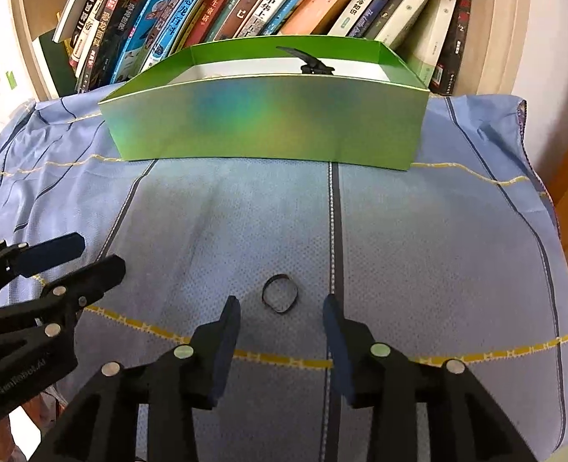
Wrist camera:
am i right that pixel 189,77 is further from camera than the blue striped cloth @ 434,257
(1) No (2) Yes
2
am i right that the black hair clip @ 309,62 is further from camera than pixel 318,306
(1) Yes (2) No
1
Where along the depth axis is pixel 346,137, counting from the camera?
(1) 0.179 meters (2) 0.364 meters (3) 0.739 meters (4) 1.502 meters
1
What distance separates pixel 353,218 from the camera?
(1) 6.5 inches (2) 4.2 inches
1
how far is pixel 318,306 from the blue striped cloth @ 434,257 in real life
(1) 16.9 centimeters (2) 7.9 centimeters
2
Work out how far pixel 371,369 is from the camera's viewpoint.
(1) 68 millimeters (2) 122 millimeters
1
